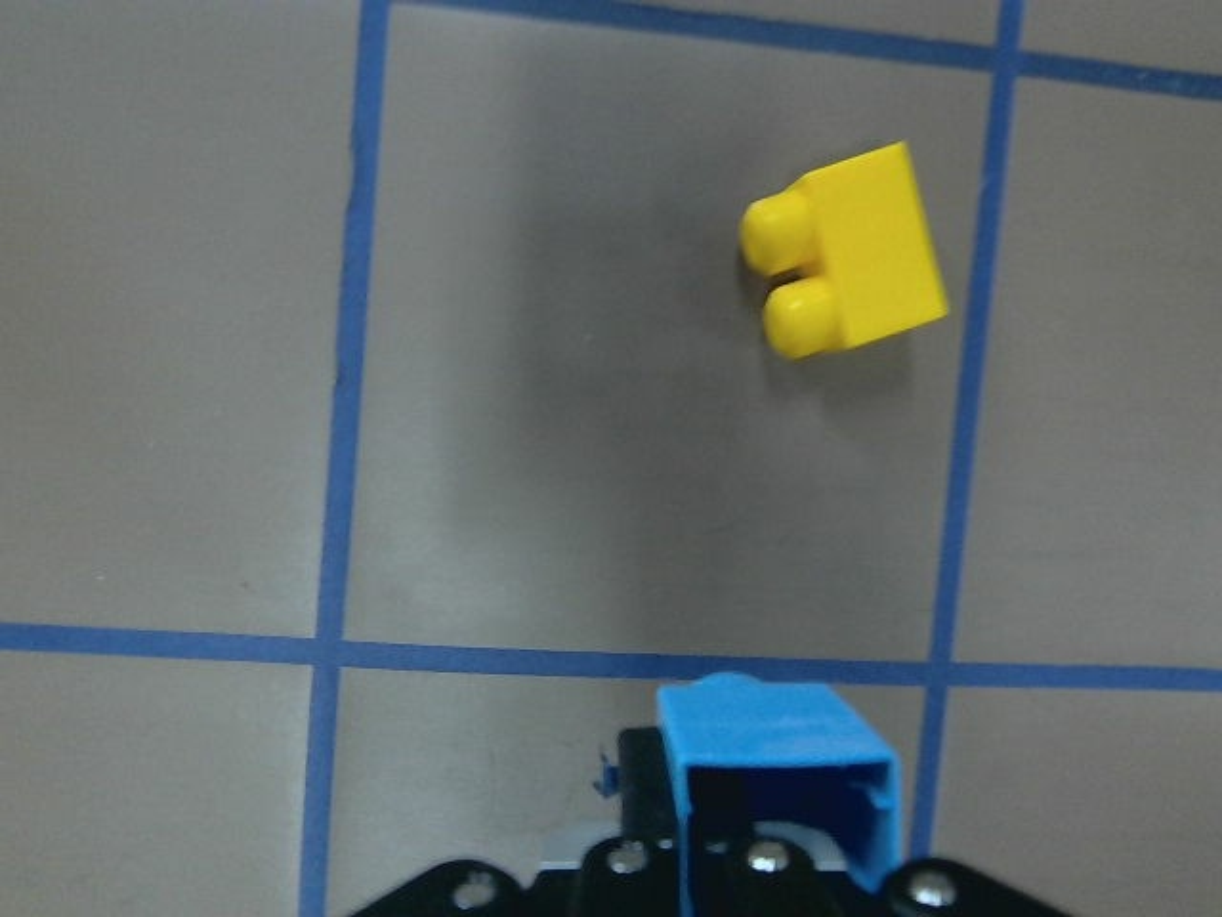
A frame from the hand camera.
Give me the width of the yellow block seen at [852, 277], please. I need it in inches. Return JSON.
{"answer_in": 2.4}
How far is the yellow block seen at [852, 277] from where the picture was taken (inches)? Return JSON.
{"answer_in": 12.2}
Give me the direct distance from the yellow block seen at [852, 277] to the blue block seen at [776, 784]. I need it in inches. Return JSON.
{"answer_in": 8.5}
